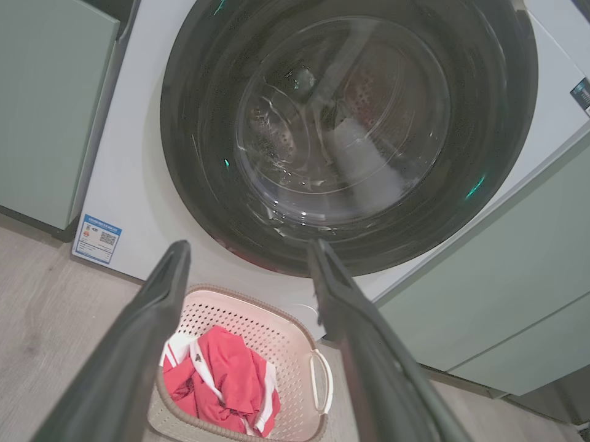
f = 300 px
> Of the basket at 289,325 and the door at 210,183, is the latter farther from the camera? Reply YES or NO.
NO
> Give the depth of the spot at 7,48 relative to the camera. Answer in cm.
~33.2 cm
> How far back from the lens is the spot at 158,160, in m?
~0.451 m
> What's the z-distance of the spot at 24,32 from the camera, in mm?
~325 mm
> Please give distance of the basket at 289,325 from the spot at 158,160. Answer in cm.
~41.1 cm
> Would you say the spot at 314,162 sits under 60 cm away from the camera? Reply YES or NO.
YES
